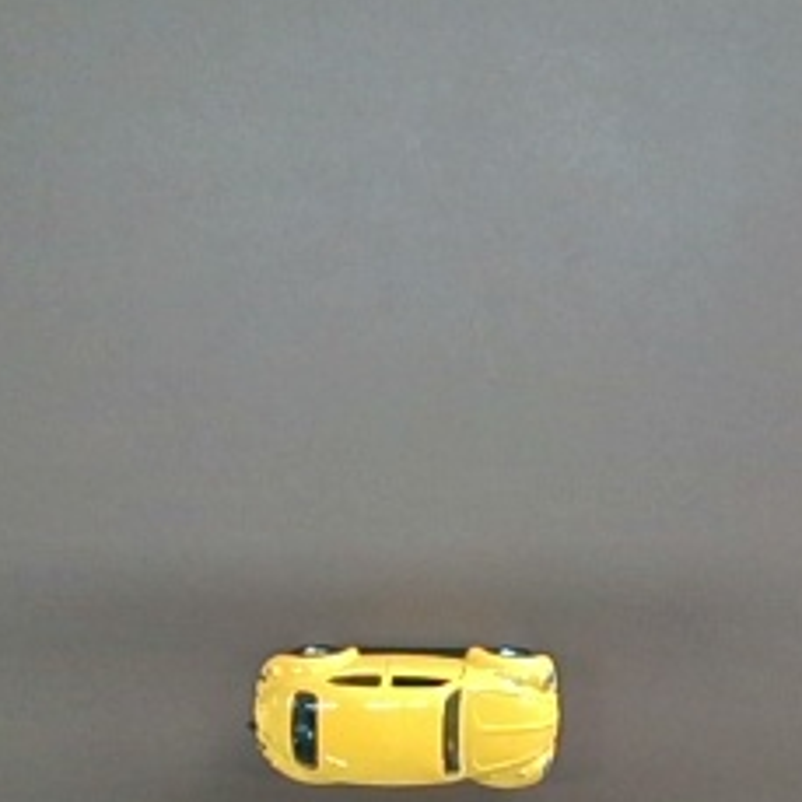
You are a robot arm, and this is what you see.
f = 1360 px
1. For the yellow beetle car, is its width over 1.9 cm?
A: No
B: Yes
B
2. How long is it, the yellow beetle car?
A: 11 cm
B: 5 cm
C: 7 cm
D: 3 cm
A
3. Work out how far the yellow beetle car is from the camera's viewpoint.
A: 24 cm
B: 45 cm
B
